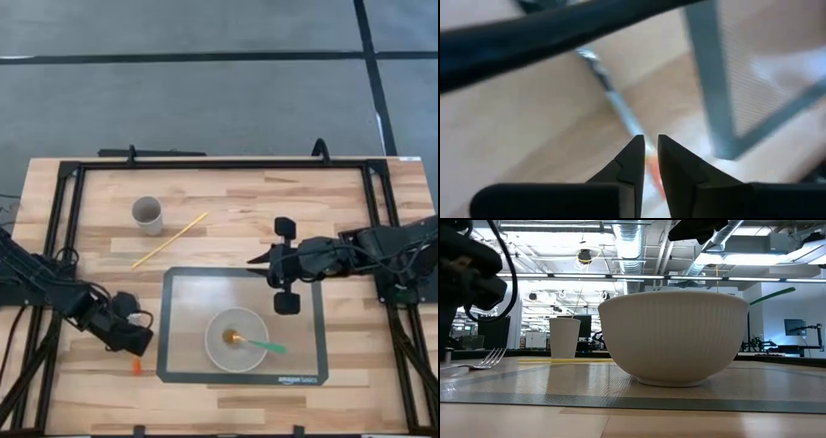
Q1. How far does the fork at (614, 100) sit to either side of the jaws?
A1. Left by 0.8 inches.

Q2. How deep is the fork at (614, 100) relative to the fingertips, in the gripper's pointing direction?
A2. 0.4 inches.

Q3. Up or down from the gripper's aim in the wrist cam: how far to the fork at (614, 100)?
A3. Up by 0.9 inches.

